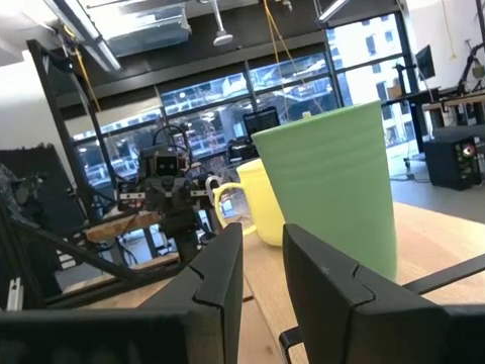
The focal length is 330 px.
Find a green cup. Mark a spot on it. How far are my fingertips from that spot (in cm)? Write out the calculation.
Where the fingertips would meet: pixel (270, 236), depth ≈ 10.9 cm
Green cup: pixel (322, 152), depth ≈ 18.3 cm
Forward = object depth - fingertip depth = 18.3 - 10.9 = 7.4 cm
Right of the fingertips ≈ 3.6 cm
Down from the fingertips ≈ -3.4 cm
Distance = √(forward² + right² + down²) = √(7.4² + 3.6² + (-3.4)²) = 8.9 cm
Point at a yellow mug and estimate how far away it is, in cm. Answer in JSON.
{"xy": [255, 185], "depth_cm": 32.7}
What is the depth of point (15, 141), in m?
3.633
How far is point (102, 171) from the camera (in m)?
3.838
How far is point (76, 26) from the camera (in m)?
2.870
